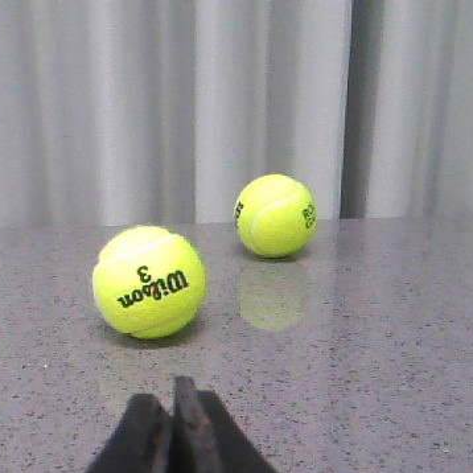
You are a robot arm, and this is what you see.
Input: Could a parallel gripper set to 90 millimetres close around the tennis ball at column 149, row 280? Return a boolean.
Output: True
Input: how far away is the tennis ball at column 149, row 280 from the camera in this shot
Roughly is fine. Don't use digits.
Output: Three hundred sixty-four millimetres.
